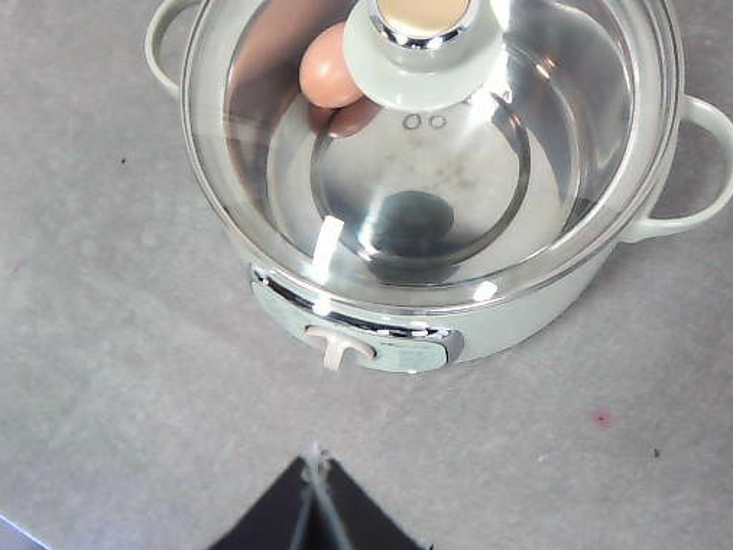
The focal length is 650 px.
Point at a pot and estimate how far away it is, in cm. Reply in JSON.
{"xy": [417, 225], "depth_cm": 41.7}
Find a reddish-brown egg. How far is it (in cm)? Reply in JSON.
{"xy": [327, 83], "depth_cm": 38.8}
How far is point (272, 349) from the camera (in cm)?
43.8
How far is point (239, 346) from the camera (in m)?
0.441
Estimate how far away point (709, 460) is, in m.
0.390
